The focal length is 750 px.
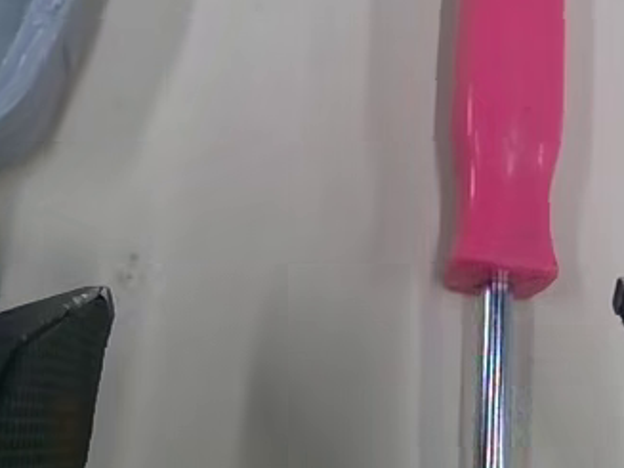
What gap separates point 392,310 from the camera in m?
0.143

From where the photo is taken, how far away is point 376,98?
16.1cm

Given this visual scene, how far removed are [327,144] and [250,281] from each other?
3.4cm

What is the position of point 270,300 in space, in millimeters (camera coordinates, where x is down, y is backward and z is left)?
(13, -143, 8)

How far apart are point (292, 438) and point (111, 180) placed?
0.202 ft

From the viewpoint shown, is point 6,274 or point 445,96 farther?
point 445,96

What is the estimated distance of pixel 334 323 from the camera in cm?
14.2

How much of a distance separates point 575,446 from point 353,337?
44mm

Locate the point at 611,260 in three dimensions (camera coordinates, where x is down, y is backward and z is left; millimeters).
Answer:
(5, -147, -59)

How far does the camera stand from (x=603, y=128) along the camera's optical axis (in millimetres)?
159

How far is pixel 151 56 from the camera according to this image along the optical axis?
0.159m

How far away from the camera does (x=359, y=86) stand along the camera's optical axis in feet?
0.534

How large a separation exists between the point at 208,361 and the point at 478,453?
0.168 ft

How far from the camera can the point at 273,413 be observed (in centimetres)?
13.5

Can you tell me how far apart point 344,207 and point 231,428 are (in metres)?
0.049

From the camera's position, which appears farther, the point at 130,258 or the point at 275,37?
the point at 275,37

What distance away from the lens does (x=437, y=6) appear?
0.171m

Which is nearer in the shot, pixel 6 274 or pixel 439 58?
pixel 6 274

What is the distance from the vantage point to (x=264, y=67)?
0.165 meters

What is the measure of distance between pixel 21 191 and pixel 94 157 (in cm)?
1.6

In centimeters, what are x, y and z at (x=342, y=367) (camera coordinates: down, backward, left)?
(2.5, -13.9, -0.5)
